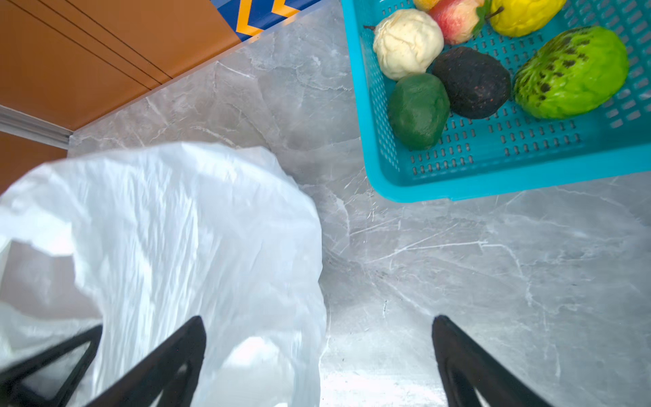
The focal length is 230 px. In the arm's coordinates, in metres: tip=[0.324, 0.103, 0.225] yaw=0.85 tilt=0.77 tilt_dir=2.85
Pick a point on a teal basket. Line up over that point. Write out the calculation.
Teal basket: pixel (458, 190)
Spot straight below the gripper: (378, 275)
Gap right in the picture ≈ 0.079 m
Gap up in the picture ≈ 0.072 m
Picture right, in the arm's axes = (cos(yaw), sin(yaw)) = (cos(0.85), sin(0.85)) = (0.660, 0.751)
Picture up, in the arm's axes = (-sin(yaw), cos(yaw)) = (-0.751, 0.660)
Move = gap right * picture right + gap up * picture up = 0.079 * (0.660, 0.751) + 0.072 * (-0.751, 0.660) = (-0.002, 0.107) m
Goal = tip + move = (0.324, 0.103) + (-0.002, 0.107) = (0.322, 0.210) m
Length of the move = sqrt((-0.002)^2 + 0.107^2) = 0.107 m
Lined up to begin with (within 0.02 m)? 0.107 >= 0.02, so no
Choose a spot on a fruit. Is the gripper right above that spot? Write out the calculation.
Fruit: pixel (472, 82)
Spot straight below the gripper: (378, 275)
Gap right in the picture ≈ 0.115 m
Gap up in the picture ≈ 0.190 m
Picture right, in the arm's axes = (cos(yaw), sin(yaw)) = (cos(0.85), sin(0.85)) = (0.660, 0.751)
Picture up, in the arm's axes = (-sin(yaw), cos(yaw)) = (-0.751, 0.660)
Move = gap right * picture right + gap up * picture up = 0.115 * (0.660, 0.751) + 0.190 * (-0.751, 0.660) = (-0.067, 0.212) m
Goal = tip + move = (0.324, 0.103) + (-0.067, 0.212) = (0.257, 0.315) m
Length of the move = sqrt((-0.067)^2 + 0.212^2) = 0.222 m
Lined up (within 0.02 m)? 0.222 >= 0.02, so no
